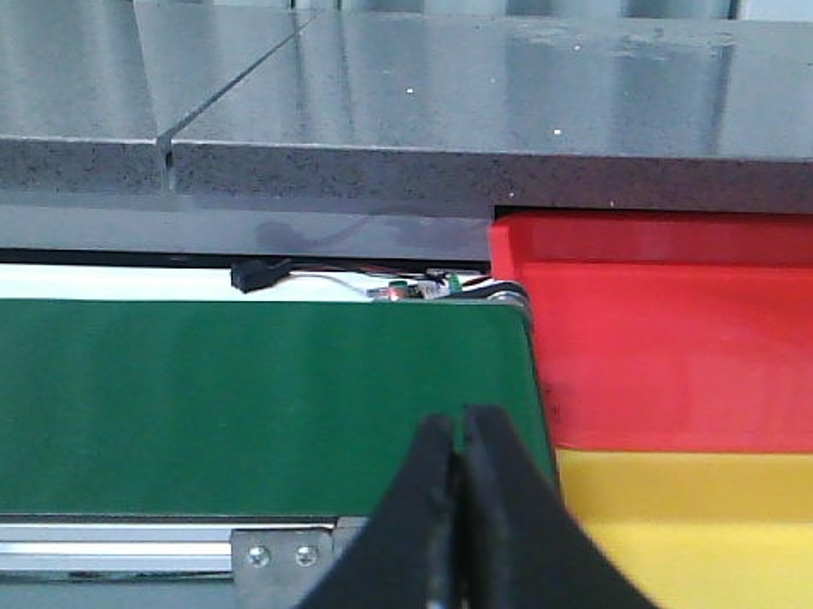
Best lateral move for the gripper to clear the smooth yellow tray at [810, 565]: left.
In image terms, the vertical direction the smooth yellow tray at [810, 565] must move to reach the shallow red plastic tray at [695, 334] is up.
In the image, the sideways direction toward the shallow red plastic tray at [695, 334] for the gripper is right.
